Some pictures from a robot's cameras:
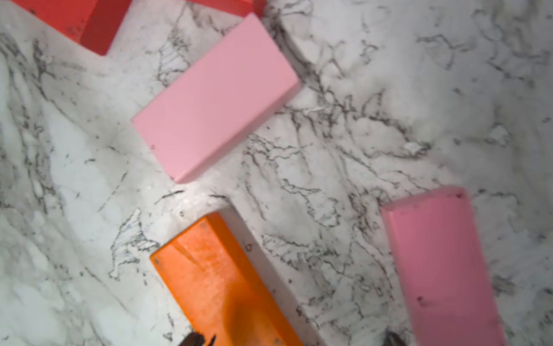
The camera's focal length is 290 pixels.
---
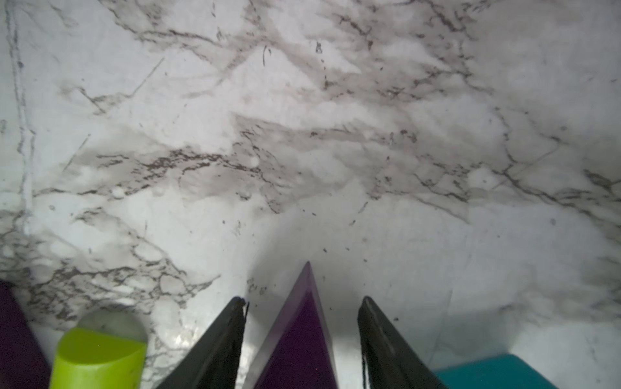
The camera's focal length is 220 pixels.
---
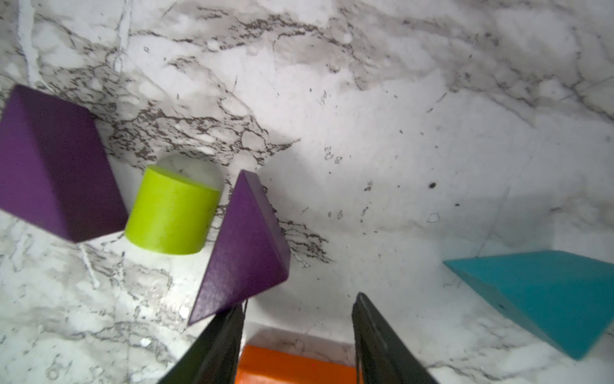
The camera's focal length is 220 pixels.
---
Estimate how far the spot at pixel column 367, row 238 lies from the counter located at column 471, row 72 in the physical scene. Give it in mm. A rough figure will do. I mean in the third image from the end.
75

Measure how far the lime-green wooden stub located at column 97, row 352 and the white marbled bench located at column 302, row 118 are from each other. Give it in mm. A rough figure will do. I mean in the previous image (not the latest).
129

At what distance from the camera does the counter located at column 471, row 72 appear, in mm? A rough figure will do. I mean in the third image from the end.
113

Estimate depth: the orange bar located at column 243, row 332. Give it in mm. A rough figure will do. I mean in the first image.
112

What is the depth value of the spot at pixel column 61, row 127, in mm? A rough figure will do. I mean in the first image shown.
137

